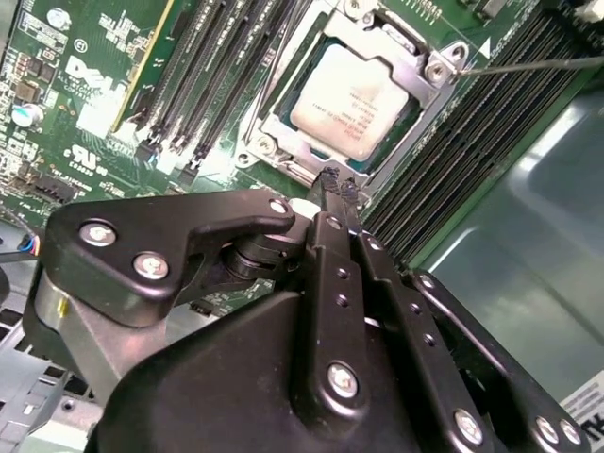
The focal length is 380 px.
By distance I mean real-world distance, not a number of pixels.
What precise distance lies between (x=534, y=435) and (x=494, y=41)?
0.159 metres

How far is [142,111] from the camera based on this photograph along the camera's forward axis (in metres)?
0.160

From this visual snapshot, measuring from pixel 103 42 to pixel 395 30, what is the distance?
0.124 m

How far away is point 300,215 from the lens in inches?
5.06

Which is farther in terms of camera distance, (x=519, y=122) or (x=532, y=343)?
(x=519, y=122)

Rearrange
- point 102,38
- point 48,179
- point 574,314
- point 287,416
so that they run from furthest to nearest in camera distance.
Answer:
point 48,179
point 102,38
point 574,314
point 287,416

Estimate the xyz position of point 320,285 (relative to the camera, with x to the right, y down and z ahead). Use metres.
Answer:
(0.005, 0.014, 0.085)

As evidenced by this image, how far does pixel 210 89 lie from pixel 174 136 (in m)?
0.027

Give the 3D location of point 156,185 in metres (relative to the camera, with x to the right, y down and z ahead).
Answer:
(-0.072, -0.020, 0.188)

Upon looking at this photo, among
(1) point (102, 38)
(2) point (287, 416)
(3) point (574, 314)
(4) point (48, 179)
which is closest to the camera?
(2) point (287, 416)

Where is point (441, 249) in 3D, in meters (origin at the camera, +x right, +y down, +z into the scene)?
(0.079, 0.014, 0.211)

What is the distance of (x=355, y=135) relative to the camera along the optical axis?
0.173m

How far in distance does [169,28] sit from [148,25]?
2.8cm

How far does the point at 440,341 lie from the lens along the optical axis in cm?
8.7

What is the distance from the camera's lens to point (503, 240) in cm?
17.9

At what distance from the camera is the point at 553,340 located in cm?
13.7

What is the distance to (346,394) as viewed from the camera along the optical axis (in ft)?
0.198

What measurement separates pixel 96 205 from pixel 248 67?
0.357ft

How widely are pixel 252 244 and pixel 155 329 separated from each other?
4.0 centimetres

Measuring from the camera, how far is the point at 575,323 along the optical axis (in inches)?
5.24

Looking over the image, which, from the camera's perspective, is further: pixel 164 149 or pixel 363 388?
pixel 164 149

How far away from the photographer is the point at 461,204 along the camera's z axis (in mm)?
199

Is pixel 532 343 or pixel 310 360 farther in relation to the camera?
pixel 532 343
